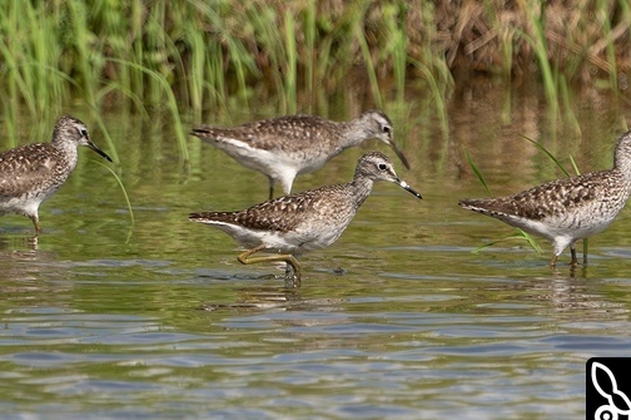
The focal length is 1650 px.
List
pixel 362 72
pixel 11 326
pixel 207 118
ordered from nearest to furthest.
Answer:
1. pixel 11 326
2. pixel 207 118
3. pixel 362 72

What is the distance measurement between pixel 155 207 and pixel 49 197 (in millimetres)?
1005

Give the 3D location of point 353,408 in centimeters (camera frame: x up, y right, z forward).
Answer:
(-104, 20, 871)

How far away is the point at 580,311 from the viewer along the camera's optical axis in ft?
36.7

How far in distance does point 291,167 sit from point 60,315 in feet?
20.6

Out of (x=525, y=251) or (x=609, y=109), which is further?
(x=609, y=109)

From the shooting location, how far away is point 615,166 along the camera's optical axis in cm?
1396

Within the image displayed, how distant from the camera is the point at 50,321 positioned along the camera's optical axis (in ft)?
34.9

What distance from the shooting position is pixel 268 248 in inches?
510

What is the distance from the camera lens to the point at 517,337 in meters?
10.3

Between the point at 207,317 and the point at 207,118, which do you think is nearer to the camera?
the point at 207,317

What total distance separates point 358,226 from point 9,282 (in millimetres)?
3956

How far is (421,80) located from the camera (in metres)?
25.7

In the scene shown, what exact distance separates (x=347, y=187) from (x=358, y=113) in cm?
887

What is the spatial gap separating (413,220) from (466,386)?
6.03 m

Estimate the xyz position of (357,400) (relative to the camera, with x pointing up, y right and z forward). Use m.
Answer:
(-1.02, 0.22, 8.86)

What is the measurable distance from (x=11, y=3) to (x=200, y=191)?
170 inches

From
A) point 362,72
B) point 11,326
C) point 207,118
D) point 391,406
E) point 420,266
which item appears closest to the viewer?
point 391,406

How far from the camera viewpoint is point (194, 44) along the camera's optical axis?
64.7ft

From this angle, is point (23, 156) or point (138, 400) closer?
point (138, 400)

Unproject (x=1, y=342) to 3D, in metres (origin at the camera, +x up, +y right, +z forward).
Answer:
(-0.81, -1.91, 10.06)

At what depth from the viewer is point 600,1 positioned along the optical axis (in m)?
22.7

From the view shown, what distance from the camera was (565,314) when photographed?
1113 centimetres
